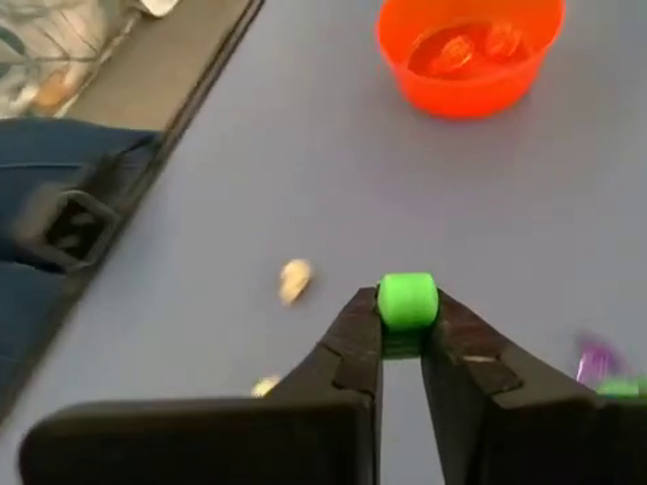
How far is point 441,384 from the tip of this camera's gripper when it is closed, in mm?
28

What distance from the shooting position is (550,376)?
6.3 centimetres

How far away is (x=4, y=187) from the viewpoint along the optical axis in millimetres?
426

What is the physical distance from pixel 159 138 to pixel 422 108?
0.716 ft

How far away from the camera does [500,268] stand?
243 mm

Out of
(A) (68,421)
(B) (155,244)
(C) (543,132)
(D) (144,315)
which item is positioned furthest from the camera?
(B) (155,244)

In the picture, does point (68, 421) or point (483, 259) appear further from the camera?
point (483, 259)

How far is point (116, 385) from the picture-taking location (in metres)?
0.286

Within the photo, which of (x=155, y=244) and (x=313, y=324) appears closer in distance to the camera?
(x=313, y=324)

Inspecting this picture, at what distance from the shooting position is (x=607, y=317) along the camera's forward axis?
21.5 cm

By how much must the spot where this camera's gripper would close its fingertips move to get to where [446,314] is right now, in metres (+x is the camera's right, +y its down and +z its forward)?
(0.007, -0.003, -0.019)

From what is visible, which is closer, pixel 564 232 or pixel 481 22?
pixel 564 232

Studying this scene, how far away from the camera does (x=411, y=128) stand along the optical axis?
0.304m

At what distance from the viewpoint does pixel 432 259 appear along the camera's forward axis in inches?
10.16

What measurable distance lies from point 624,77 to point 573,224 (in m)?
0.117

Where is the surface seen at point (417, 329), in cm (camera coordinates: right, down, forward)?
(2.0, 1.9, 9.3)

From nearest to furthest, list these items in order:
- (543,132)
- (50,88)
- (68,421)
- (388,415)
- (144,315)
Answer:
(68,421), (388,415), (543,132), (144,315), (50,88)

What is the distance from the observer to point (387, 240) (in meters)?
0.272

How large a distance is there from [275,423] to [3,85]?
6.566 ft

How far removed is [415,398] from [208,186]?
0.705 ft

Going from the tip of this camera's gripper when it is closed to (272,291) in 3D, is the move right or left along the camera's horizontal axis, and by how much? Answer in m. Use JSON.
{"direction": "left", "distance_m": 0.051}

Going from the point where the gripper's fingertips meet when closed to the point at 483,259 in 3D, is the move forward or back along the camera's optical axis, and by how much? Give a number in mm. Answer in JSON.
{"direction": "forward", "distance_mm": 140}

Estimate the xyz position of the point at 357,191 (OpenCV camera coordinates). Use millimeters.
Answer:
(24, -34, 295)

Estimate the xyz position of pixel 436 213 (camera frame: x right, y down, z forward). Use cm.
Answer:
(7.1, -1.8, 27.1)

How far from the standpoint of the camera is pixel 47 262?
301 mm

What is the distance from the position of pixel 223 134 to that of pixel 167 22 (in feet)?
5.828

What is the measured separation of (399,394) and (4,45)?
1902 mm
